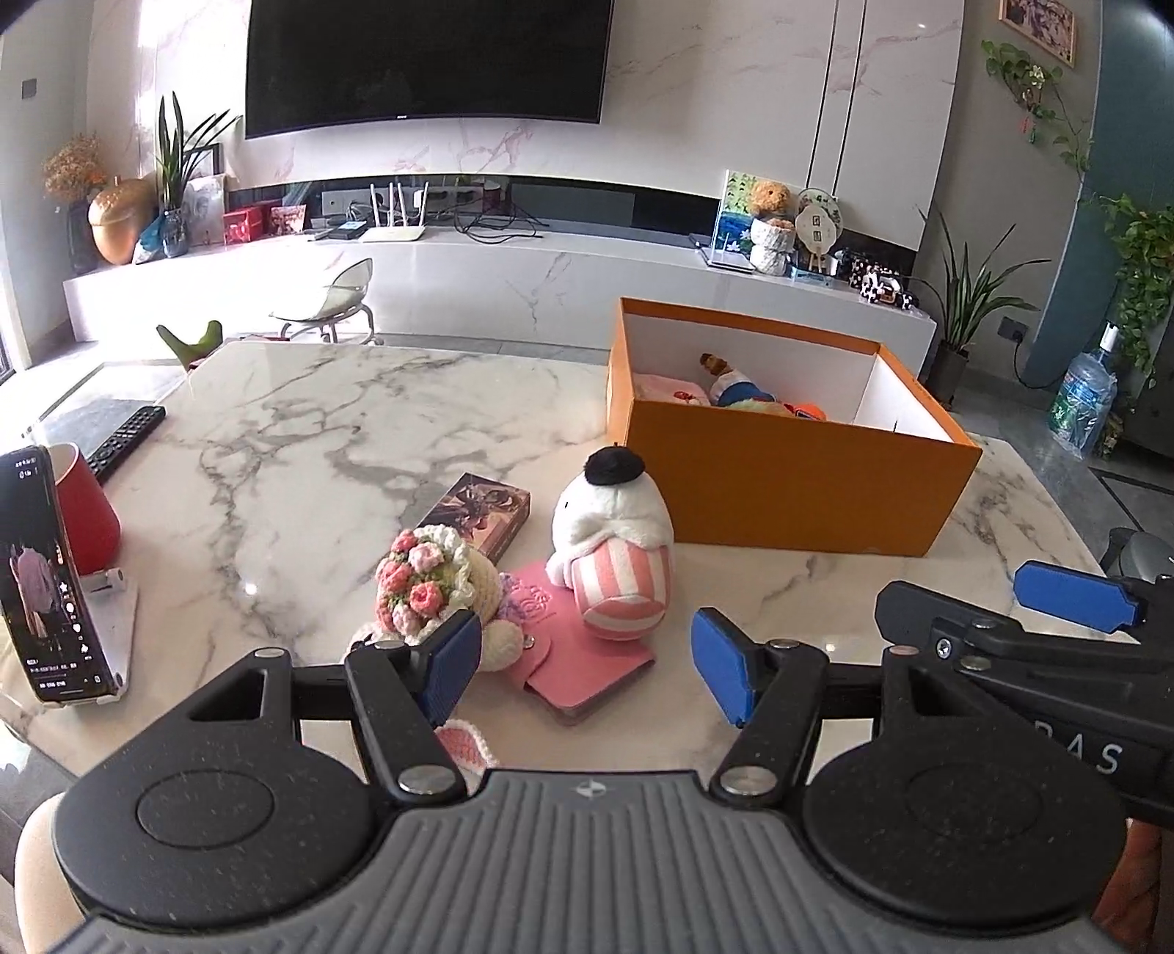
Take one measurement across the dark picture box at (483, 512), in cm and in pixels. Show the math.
True size ≈ 6.1 cm
Edge pixels: (445, 493), (519, 531)
Size in the image = √((519 − 445)² + (531 − 493)²) = 83 px
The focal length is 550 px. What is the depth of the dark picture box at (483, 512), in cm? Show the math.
Depth = focal length × true size / size in the image = 550 × 6.1 / 83 = 40.4 cm
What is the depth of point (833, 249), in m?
1.65
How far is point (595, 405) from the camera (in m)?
0.56
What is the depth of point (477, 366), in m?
0.61
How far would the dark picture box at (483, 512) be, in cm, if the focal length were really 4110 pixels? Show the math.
Depth = focal length × true size / size in the image = 4110 × 6.1 / 83 = 302.1 cm
